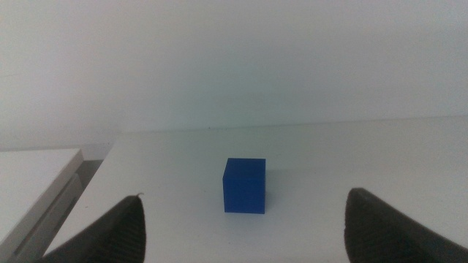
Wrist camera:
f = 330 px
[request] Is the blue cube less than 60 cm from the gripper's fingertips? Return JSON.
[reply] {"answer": true}
